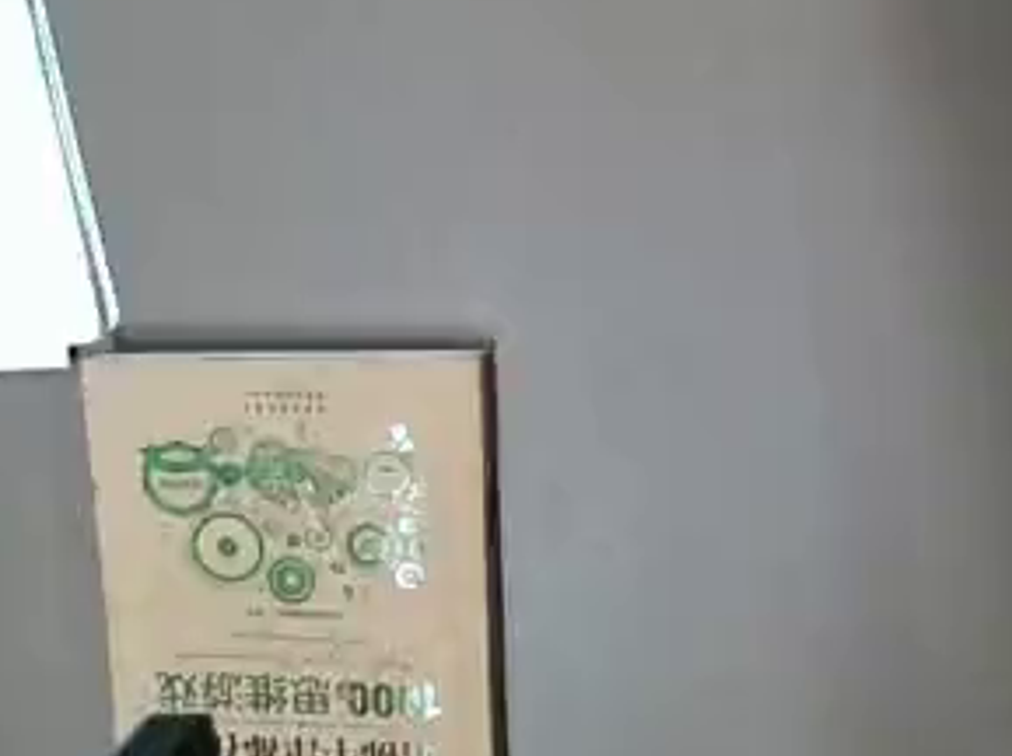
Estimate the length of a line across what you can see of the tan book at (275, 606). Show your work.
Physical size ≈ 17.6 cm
Edges: (106, 614), (494, 598)
Size in pixels = sqrt((494 - 106)^2 + (614 - 598)^2) = 388 px
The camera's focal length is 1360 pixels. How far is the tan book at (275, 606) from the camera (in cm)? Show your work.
Distance = focal length * physical size / size in pixels = 1360 * 17.6 / 388 = 61.7 cm
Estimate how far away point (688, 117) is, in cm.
56.7
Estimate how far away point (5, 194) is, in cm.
58.2
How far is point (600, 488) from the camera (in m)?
0.59
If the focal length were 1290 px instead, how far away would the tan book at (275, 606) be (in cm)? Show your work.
Distance = focal length * physical size / size in pixels = 1290 * 17.6 / 388 = 58.5 cm
